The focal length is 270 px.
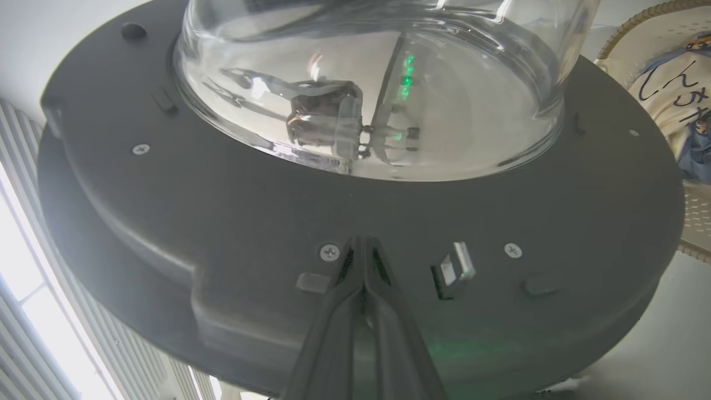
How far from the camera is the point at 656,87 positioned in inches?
13.08

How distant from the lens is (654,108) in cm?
34.2

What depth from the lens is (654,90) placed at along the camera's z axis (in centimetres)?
33.5
